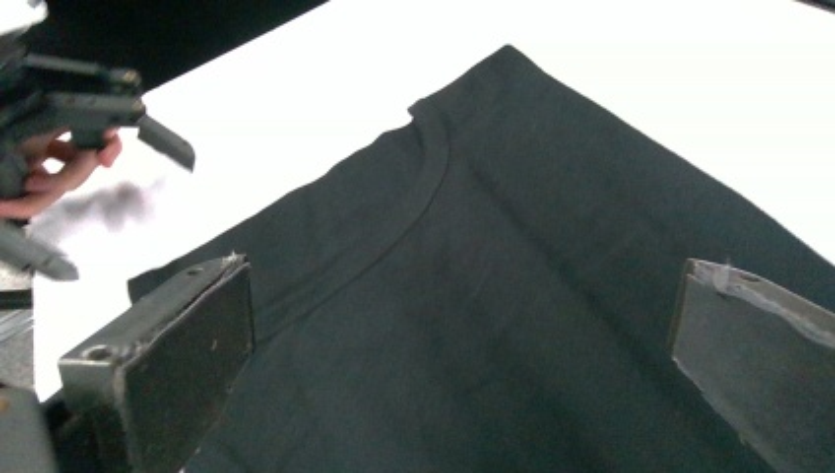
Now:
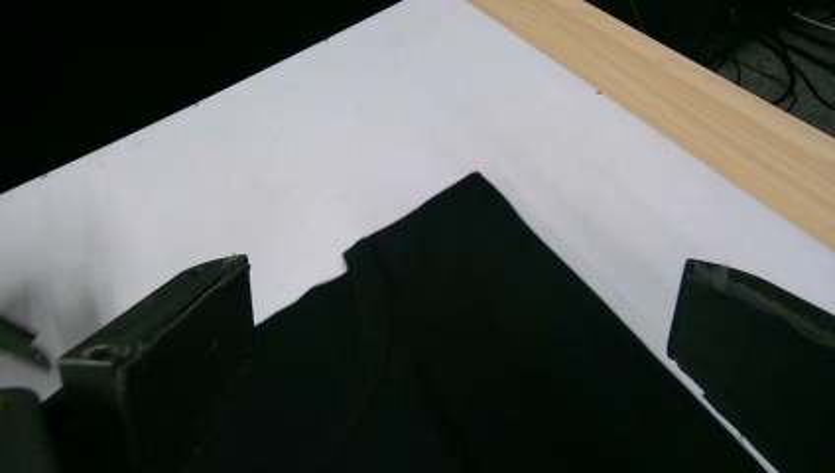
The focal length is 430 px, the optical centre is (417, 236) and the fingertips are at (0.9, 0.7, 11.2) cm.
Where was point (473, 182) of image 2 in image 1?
[507, 54]
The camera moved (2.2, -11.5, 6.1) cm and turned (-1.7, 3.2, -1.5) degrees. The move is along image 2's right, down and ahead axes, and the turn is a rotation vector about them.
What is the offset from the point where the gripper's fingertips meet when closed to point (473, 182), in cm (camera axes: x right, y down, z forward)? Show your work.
In image 1: (507, 54)
Lens distortion: small
With the camera's turn undone = (507, 54) rotated by (1.7, -3.2, 1.5) degrees = (488, 43)
Disparity in y = 43 - 182 = -139 px
Pixels from centre = 43 - 236 = -193 px
Depth = (focal length × move down - pixels from centre × move ahead) / disparity = (430 × (-11.5) - (-193) × 6.1) / (-139) = (-4945 - (-1177.3)) / (-139) = -3767.7 / (-139) = 27.1 cm
Right of the camera = (x - centre x) × depth / focal length = (473 - 417) × 27.1 / 430 = 3.5 cm
Down from the camera = (y - centre y) × depth / focal length = (182 - 236) × 27.1 / 430 = -3.4 cm
Offset = (right, down, depth) - fingertips = (3.5, -3.4, 27.1) - (0.9, 0.7, 11.2) = (2.6, -4.1, 15.9) cm
Would the fingertips close on that exact spot? no
